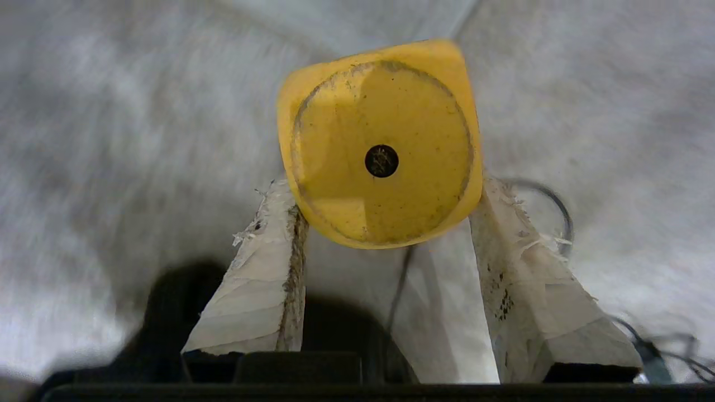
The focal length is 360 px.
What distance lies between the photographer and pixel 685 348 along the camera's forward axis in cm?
65.5

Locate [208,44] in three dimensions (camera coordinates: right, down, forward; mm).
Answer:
(-156, -166, 374)

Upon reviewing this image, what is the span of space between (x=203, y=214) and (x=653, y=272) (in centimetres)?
67.6

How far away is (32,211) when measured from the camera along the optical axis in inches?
20.23

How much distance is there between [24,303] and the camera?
24.90 inches

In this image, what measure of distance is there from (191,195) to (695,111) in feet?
2.004

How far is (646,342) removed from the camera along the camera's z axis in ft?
2.123

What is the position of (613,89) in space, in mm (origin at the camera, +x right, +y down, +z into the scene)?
(273, -121, 379)

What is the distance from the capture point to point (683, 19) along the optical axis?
0.341 metres

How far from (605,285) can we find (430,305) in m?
0.276

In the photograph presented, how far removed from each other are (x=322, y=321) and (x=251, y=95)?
1.144 feet

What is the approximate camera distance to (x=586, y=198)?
457 millimetres

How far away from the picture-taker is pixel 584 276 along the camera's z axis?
1.806ft

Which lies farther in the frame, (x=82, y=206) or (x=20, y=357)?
(x=20, y=357)

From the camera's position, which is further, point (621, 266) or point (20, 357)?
point (20, 357)

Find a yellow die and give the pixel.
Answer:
(381, 145)

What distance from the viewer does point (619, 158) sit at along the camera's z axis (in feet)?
1.392

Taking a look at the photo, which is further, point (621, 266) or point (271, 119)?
point (621, 266)
